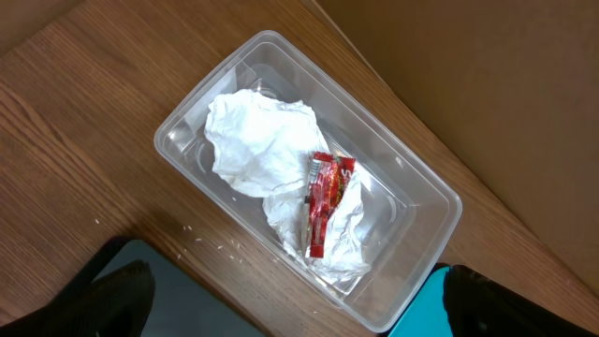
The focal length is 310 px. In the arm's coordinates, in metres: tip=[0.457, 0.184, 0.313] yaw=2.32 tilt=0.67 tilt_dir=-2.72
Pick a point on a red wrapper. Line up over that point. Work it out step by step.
Red wrapper: at (323, 200)
Spot straight below the gripper: (239, 234)
Gap right in the image ≈ 0.101 m
Gap up in the image ≈ 0.044 m
Image right, in the arm's axes = (cos(yaw), sin(yaw)) = (cos(2.32), sin(2.32)) = (-0.681, 0.732)
Image up, in the arm's axes = (-sin(yaw), cos(yaw)) = (-0.732, -0.681)
Move = gap right × image right + gap up × image up = 0.101 × (-0.681, 0.732) + 0.044 × (-0.732, -0.681) = (-0.101, 0.044) m
New position = tip + move = (0.457, 0.184) + (-0.101, 0.044) = (0.356, 0.228) m
Distance to move = √((-0.101)² + 0.044²) = 0.110 m
Already lined up (within 0.02 m)? 0.110 ≥ 0.02, so no
